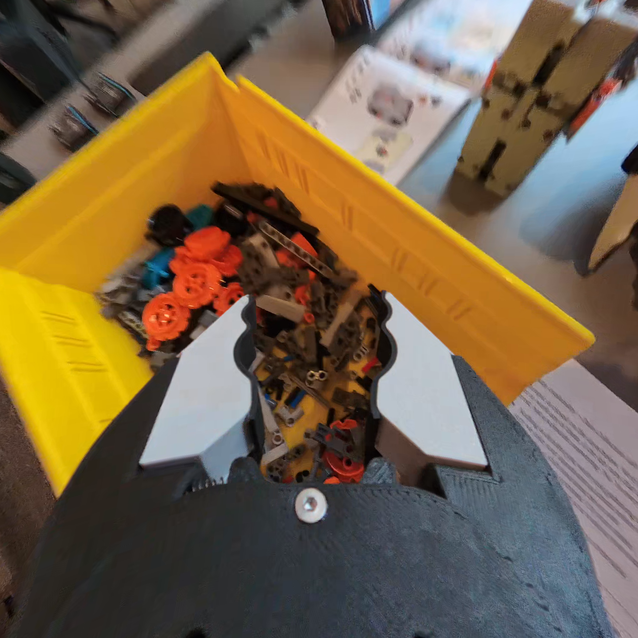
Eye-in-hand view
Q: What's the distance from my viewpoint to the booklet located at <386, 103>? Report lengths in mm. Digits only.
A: 267
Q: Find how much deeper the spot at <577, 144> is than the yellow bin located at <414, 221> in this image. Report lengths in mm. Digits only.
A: 101
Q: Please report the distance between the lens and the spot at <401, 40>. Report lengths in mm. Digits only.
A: 290
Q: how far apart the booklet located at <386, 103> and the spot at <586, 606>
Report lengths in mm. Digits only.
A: 344
